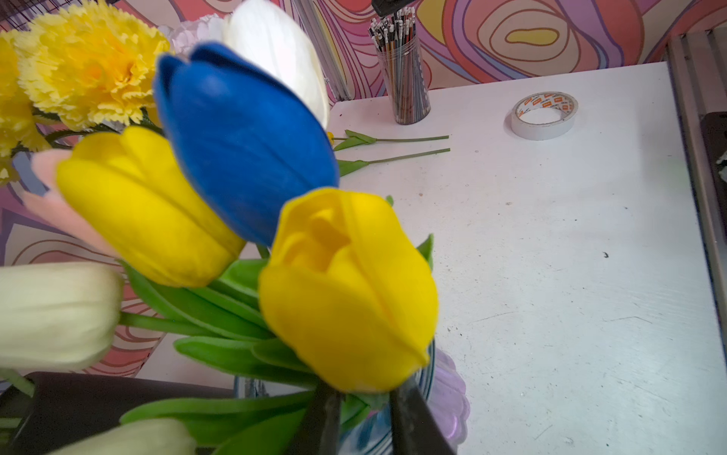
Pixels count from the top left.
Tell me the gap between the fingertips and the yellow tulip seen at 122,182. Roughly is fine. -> 9 cm away.
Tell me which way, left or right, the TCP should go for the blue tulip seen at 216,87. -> My answer: left.
